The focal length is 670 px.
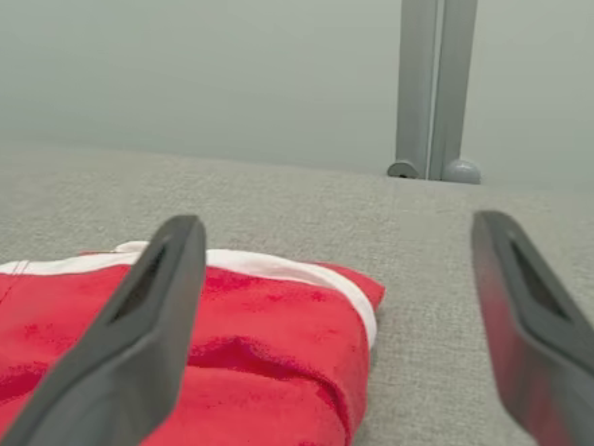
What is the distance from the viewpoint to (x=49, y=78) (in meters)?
0.814

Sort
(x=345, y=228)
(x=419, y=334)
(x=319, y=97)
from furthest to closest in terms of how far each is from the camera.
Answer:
(x=319, y=97), (x=345, y=228), (x=419, y=334)

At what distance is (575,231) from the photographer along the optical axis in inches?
15.17

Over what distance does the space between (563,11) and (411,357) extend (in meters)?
0.481

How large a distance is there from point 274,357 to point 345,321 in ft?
0.130

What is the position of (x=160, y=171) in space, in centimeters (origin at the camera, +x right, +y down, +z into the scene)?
(-9.5, -3.6, 46.4)

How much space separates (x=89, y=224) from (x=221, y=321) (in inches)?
7.22

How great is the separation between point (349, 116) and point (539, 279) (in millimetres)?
661

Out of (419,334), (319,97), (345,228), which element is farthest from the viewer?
(319,97)

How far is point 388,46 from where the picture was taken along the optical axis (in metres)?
0.687

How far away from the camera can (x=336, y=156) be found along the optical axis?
766mm

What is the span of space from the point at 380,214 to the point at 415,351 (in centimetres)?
12.3

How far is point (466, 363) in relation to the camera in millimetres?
285

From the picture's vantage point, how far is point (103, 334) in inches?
3.29

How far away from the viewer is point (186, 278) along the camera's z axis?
97mm

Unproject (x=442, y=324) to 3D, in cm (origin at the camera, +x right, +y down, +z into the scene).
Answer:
(6.6, 4.6, 30.6)

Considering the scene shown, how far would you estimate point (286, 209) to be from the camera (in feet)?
1.327

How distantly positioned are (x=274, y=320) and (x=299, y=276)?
32mm

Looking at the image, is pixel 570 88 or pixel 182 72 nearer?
pixel 570 88

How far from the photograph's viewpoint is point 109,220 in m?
0.393

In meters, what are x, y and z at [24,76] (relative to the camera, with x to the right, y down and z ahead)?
(-0.338, -0.182, 0.822)
